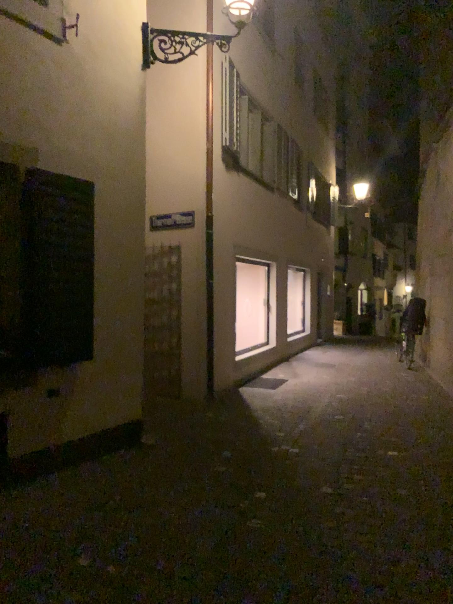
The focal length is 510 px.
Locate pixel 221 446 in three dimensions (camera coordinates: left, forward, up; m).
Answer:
(0.04, 4.83, -1.44)

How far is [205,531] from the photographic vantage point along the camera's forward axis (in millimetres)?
3268

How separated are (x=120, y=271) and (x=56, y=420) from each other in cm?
146

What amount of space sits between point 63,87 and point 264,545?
12.2 ft

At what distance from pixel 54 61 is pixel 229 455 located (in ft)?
12.0

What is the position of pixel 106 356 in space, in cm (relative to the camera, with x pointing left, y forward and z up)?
(110, 467, -56)

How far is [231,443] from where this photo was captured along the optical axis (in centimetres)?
492

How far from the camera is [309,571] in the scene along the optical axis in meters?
2.79

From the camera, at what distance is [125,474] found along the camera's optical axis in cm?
408

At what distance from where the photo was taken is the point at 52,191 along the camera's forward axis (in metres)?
3.92

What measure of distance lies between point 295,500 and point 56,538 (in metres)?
1.65

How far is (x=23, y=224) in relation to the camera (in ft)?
12.7

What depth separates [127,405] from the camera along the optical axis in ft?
16.1

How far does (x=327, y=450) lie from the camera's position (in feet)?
15.7

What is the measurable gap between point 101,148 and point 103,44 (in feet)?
3.12

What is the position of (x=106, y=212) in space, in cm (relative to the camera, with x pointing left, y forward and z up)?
(109, 463, 76)

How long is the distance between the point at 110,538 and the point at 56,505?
0.61m

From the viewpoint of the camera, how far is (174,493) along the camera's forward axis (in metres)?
3.79
